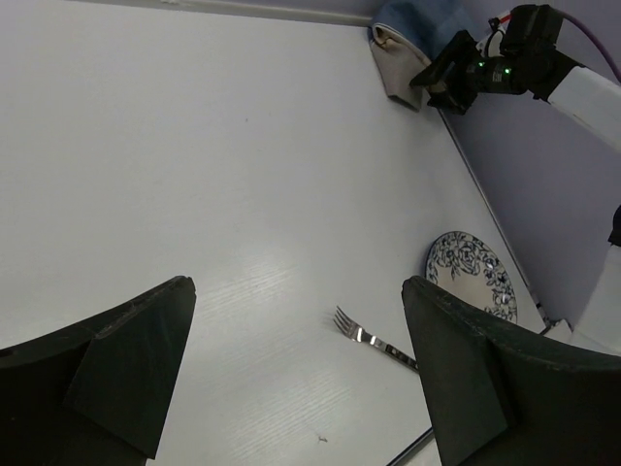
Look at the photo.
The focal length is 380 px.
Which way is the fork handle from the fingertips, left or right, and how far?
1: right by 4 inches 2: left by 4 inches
1
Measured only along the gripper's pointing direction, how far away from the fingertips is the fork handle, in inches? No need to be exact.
5 inches
